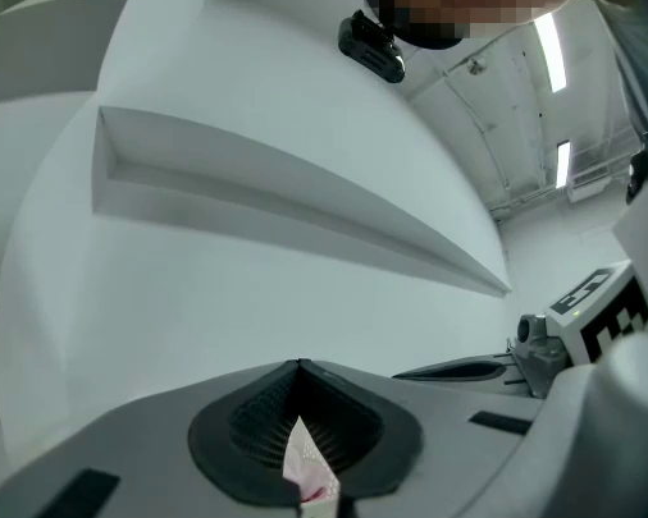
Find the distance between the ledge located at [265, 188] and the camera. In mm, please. 537 millimetres
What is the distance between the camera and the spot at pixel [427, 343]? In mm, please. 868 millimetres
